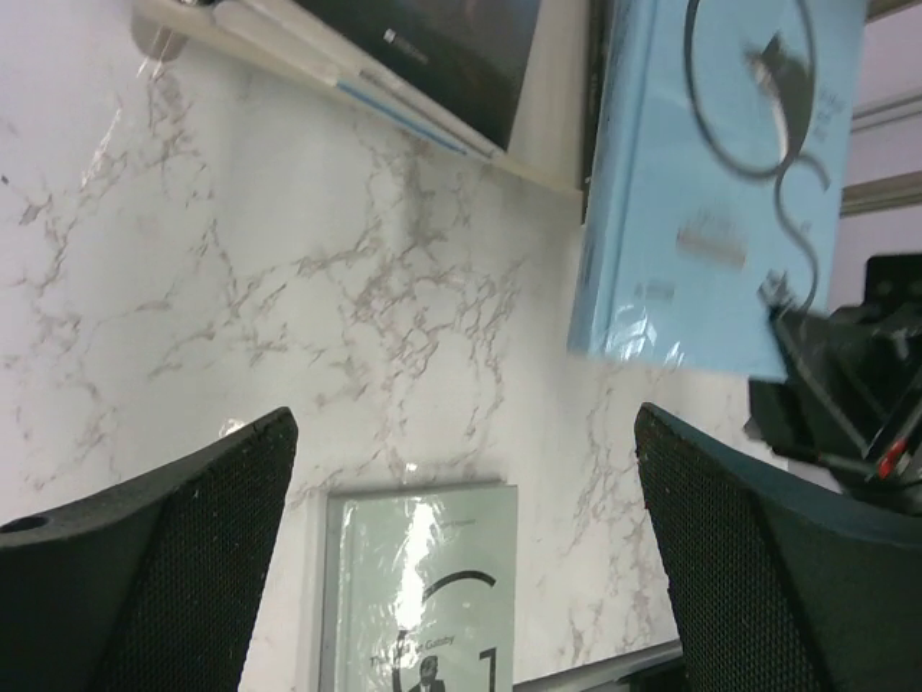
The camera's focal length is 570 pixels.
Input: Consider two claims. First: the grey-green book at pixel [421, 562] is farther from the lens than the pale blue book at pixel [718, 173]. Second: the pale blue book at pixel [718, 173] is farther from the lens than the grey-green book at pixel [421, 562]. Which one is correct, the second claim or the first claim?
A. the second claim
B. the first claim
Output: B. the first claim
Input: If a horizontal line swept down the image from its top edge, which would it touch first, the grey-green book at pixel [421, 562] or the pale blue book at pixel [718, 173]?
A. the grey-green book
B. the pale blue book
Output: B. the pale blue book
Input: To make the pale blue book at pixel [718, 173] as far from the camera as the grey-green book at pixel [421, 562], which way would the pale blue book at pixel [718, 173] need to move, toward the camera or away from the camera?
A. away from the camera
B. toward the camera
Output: A. away from the camera
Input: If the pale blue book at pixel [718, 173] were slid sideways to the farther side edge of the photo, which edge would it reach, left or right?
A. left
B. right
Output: A. left
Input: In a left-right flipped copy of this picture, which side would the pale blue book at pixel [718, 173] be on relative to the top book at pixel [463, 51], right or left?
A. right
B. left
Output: B. left
